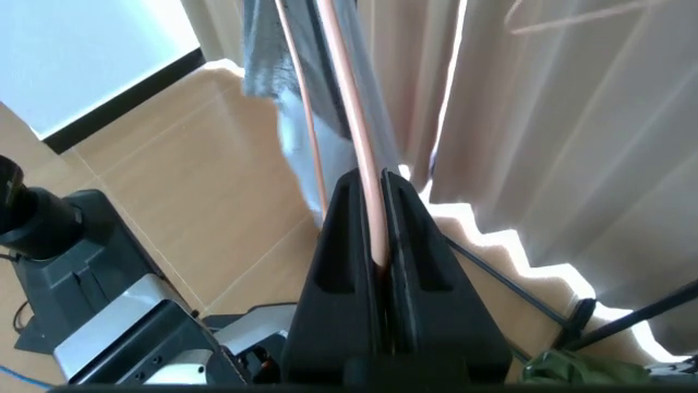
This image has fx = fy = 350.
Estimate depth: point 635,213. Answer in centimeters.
82.0
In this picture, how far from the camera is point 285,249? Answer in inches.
46.8
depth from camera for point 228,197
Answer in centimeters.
132.4
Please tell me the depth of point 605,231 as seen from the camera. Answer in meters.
0.918
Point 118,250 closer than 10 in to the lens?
no
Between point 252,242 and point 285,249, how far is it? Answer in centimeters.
12.3
